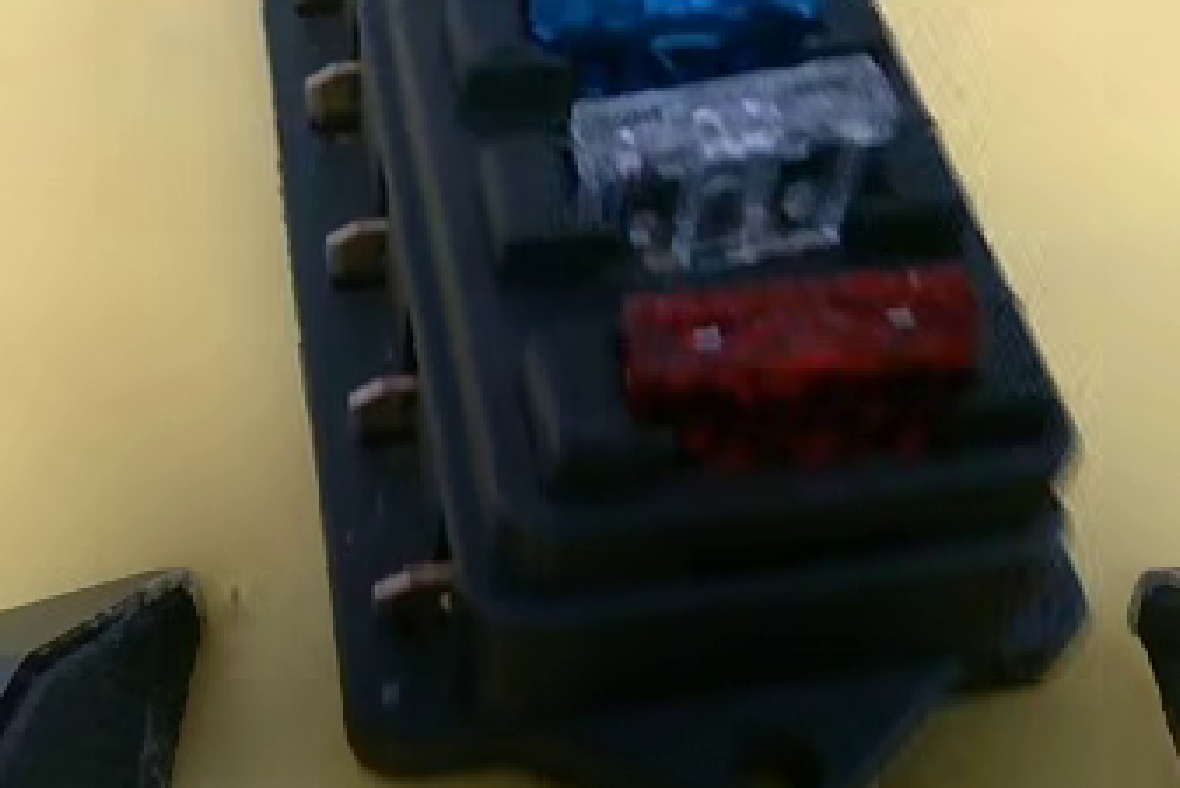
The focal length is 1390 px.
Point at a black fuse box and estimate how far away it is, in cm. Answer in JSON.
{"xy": [688, 590], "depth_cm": 8.5}
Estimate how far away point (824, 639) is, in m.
0.089
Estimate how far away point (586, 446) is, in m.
0.080
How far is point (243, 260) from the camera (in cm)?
12.4
